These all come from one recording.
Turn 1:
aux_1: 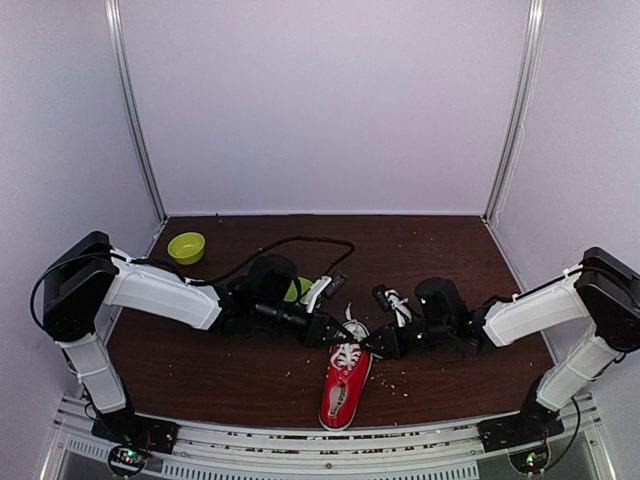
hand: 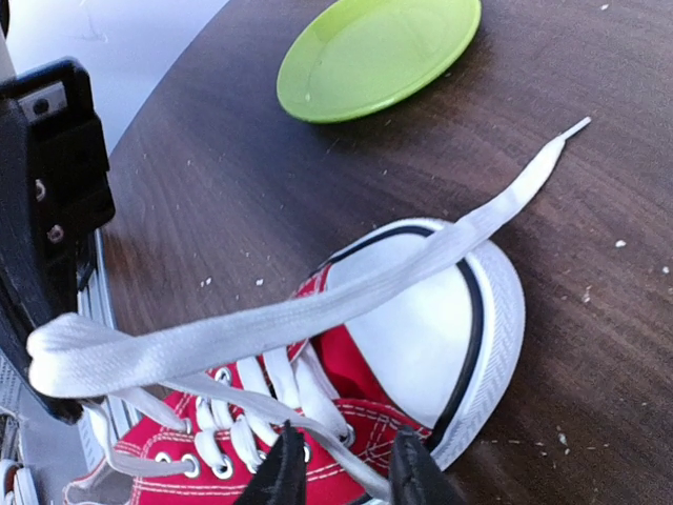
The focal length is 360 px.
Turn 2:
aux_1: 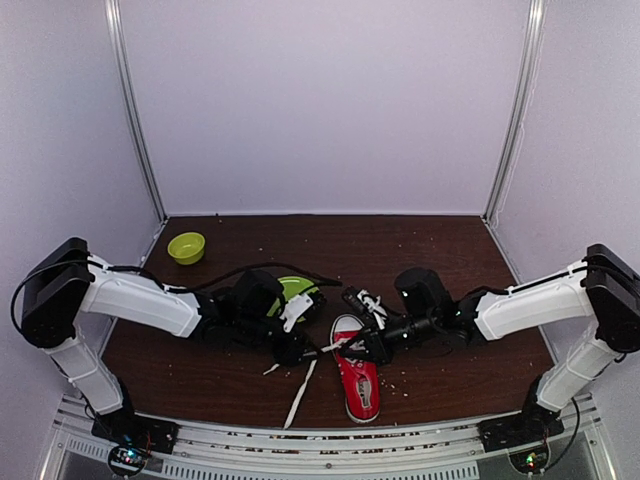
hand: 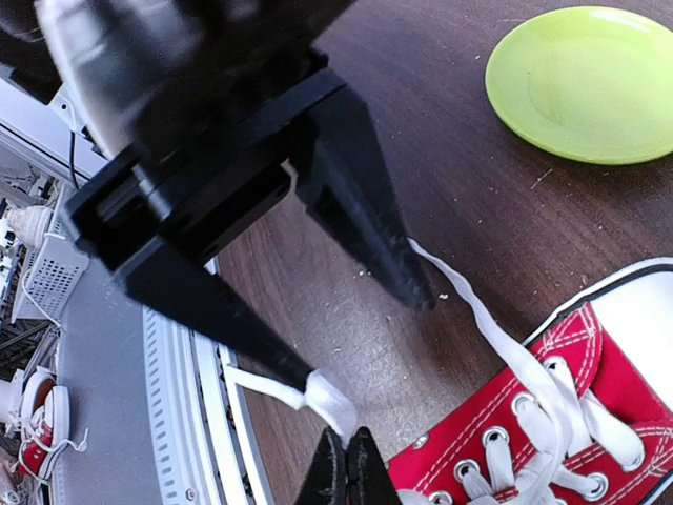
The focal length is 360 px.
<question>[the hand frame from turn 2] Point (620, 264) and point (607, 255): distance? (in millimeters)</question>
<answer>Close to 9 mm.</answer>
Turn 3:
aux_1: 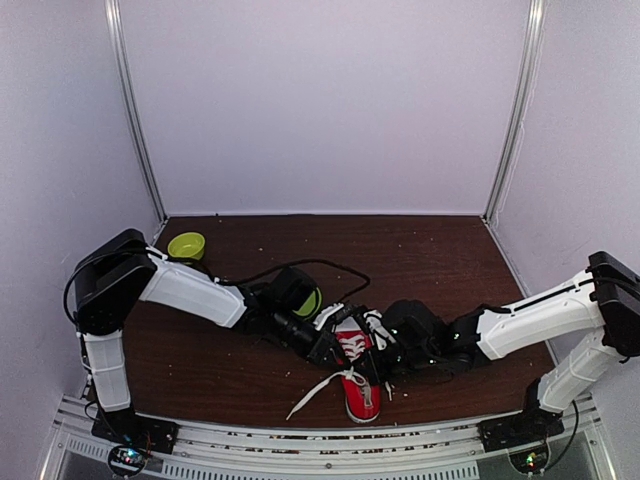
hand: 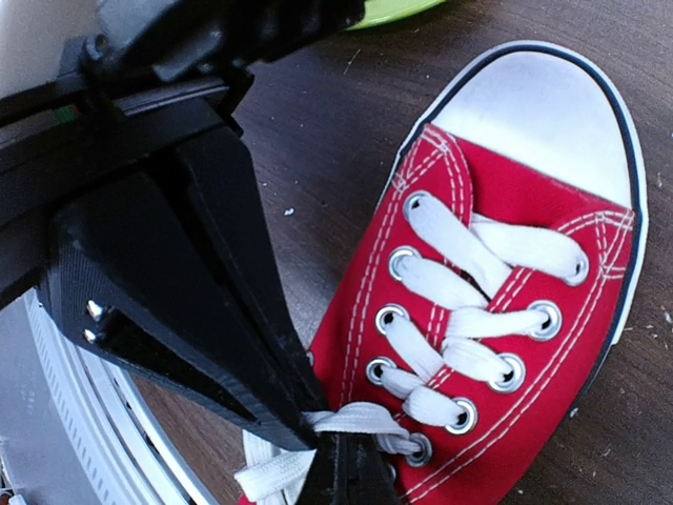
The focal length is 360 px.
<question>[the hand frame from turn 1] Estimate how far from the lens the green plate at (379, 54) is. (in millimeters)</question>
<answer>209 mm.</answer>
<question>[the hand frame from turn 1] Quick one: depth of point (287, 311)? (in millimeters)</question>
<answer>I'd estimate 70 mm.</answer>
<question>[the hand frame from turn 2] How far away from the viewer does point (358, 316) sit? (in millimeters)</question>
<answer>I'd estimate 213 mm.</answer>
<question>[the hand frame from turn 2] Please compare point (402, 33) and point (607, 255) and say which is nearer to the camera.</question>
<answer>That would be point (607, 255).</answer>
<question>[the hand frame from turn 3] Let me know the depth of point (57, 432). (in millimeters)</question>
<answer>It's 242 mm away.</answer>
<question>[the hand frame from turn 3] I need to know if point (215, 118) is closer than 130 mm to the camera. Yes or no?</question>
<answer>Yes.</answer>
